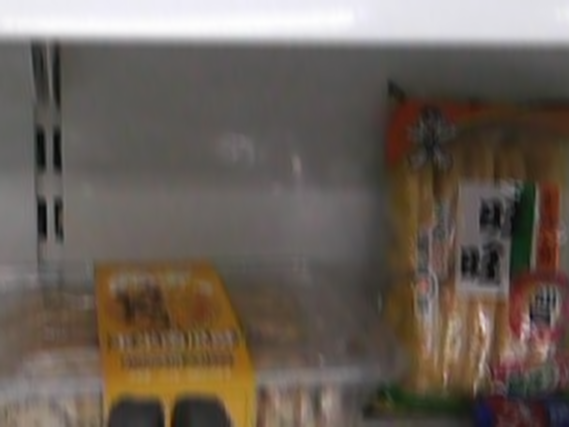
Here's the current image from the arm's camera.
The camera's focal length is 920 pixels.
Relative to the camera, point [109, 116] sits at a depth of 607 mm.
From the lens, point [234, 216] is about 641 mm away.
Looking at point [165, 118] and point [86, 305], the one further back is point [165, 118].
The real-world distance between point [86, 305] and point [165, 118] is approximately 162 mm.
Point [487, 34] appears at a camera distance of 236 mm.
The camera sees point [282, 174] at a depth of 636 mm.
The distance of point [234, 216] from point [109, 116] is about 111 mm.
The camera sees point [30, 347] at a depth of 459 mm.
